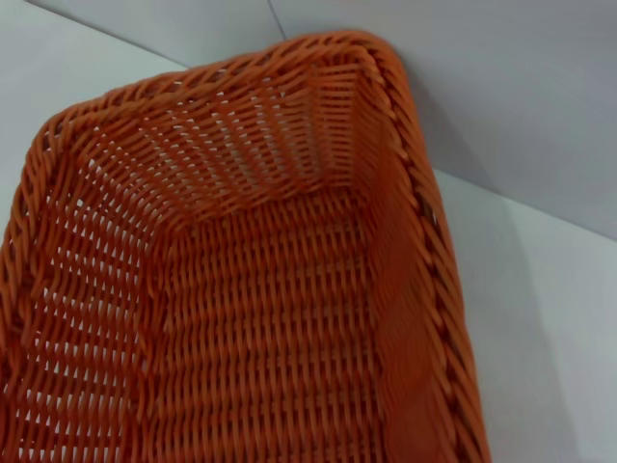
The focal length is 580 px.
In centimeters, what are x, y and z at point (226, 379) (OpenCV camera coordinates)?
(-4.7, 7.8, 31.1)

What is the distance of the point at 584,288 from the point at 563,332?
25mm

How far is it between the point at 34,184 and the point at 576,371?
281 mm

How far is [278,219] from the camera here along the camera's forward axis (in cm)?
34.9

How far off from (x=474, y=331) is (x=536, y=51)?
13.5 centimetres

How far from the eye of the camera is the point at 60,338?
30.2cm

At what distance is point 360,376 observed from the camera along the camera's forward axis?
291 mm

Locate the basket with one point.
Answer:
(271, 318)

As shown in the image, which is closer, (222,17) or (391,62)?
(391,62)

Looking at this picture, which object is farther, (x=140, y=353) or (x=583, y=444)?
(x=140, y=353)

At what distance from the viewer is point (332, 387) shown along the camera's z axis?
29.1cm

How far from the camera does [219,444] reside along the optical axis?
0.29 metres

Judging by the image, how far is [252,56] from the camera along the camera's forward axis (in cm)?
28.9

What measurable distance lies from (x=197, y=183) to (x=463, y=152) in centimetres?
15.6

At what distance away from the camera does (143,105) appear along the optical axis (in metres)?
0.31

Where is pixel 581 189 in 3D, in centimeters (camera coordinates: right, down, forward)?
(12.3, -2.0, 27.2)

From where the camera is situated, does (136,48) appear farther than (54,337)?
Yes

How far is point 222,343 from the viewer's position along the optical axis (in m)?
0.32
